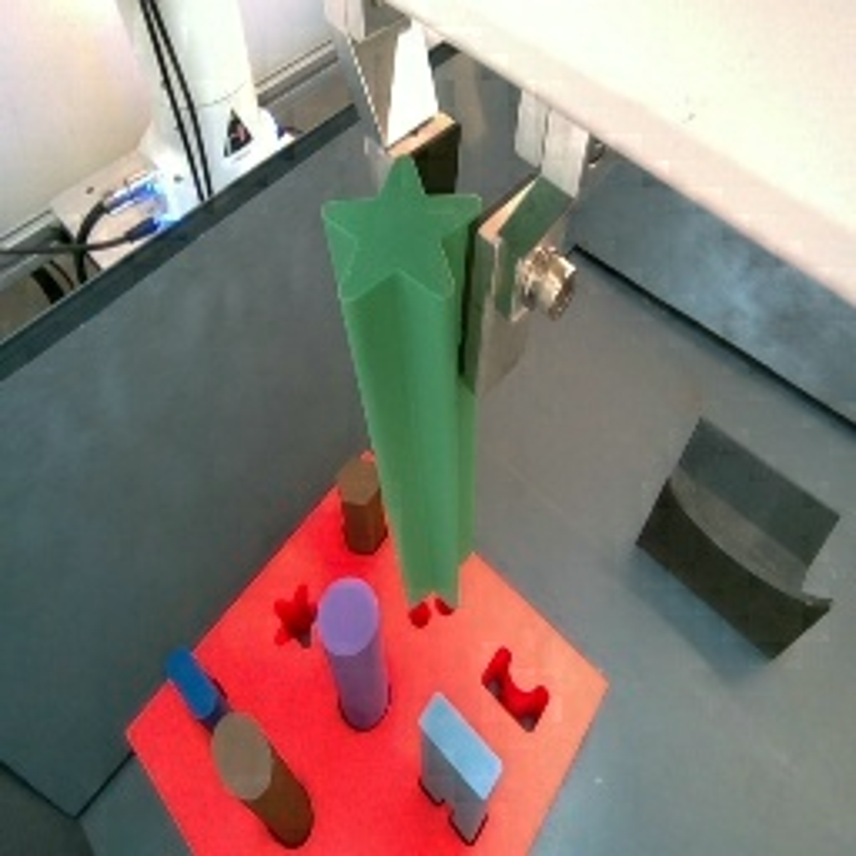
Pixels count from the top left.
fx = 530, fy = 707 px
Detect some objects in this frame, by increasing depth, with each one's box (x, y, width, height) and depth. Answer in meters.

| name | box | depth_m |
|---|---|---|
| light blue block | [418, 692, 84, 151] | 0.238 |
| brown cylinder | [214, 712, 100, 137] | 0.241 |
| purple cylinder | [318, 578, 70, 151] | 0.271 |
| red peg board | [127, 492, 478, 364] | 0.324 |
| brown cylinder | [338, 458, 50, 97] | 0.370 |
| dark gray curved block | [639, 421, 200, 234] | 0.453 |

